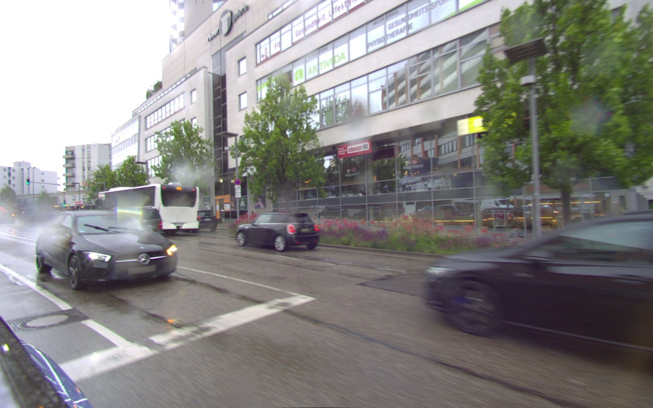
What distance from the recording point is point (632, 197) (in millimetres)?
15189

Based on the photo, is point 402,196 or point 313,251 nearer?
point 313,251

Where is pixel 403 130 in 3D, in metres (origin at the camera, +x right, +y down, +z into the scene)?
(5.40, -4.66, 22.45)

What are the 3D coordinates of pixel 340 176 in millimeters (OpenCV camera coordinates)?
(1597, -2061, 27638)

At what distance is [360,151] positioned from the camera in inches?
949

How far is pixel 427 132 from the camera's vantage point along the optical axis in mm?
23202

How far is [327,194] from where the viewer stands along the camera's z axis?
23289 millimetres

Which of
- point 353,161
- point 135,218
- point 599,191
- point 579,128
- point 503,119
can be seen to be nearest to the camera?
point 135,218

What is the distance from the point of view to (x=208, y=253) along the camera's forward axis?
1124 centimetres

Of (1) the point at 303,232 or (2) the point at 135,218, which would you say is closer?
(2) the point at 135,218

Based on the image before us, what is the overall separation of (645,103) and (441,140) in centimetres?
1192

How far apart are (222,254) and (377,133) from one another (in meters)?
15.2

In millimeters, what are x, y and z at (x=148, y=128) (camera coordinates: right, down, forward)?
(-28087, -11719, 54937)

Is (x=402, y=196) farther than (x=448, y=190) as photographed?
Yes

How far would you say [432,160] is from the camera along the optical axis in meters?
22.0

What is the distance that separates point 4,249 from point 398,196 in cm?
2054

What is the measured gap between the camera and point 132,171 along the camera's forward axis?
48.2 meters

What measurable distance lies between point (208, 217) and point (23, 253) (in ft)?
36.5

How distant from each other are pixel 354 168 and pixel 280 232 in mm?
15563

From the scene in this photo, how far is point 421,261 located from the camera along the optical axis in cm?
1156

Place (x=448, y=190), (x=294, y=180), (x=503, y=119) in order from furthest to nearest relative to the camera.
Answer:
1. (x=294, y=180)
2. (x=448, y=190)
3. (x=503, y=119)

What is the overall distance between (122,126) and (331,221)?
64.4m

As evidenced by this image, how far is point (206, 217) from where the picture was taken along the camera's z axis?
22.3 m
